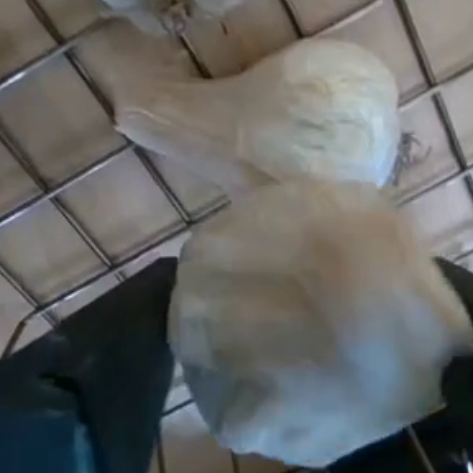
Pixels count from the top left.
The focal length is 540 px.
1. Can the hand, opened 4 in, get around the garlic bulb near 321,329?
yep
2. Depth to the garlic bulb near 321,329, please.
approx. 3.3 in
